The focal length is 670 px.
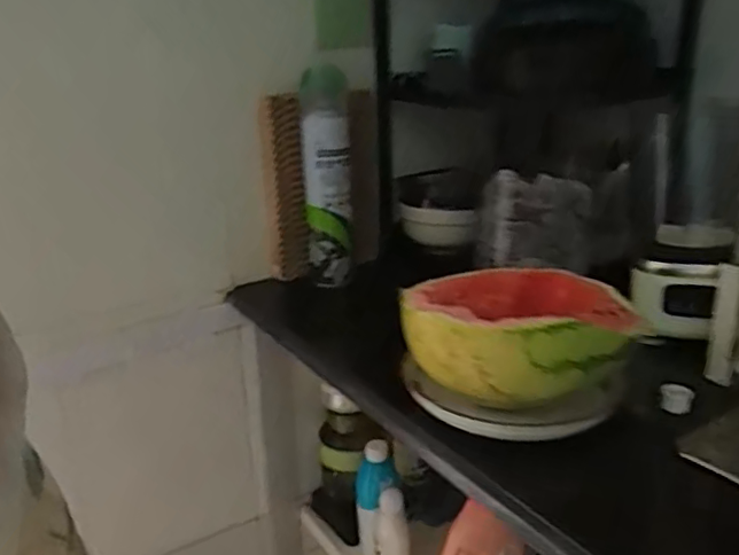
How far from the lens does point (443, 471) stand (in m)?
0.558

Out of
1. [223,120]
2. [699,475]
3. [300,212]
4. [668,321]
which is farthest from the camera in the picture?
[223,120]

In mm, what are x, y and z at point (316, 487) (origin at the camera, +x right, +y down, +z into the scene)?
(-92, 364, 1162)

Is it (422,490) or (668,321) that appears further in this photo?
(422,490)

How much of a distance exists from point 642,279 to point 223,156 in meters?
0.653

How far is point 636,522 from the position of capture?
553 millimetres

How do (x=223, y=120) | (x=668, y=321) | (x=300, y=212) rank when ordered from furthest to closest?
(x=223, y=120) → (x=300, y=212) → (x=668, y=321)

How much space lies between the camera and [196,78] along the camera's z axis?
117.7cm

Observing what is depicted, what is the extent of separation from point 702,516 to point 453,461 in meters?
0.196

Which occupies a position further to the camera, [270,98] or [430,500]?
[430,500]

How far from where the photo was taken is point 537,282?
0.648 meters

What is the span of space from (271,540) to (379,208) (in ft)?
1.960

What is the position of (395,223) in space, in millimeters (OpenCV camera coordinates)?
(43, -90, 1106)

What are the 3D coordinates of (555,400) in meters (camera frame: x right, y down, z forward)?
(0.156, 0.103, 0.562)

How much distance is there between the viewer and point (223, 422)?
107.3 cm

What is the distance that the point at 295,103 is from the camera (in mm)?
974

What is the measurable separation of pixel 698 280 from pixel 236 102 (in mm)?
727

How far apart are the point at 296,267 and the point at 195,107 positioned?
0.384 metres

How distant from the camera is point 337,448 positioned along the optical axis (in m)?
1.054

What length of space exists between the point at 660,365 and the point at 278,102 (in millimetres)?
632

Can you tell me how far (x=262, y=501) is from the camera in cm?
112.8

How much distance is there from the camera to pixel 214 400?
106.6 cm

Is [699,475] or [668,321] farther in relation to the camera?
[668,321]
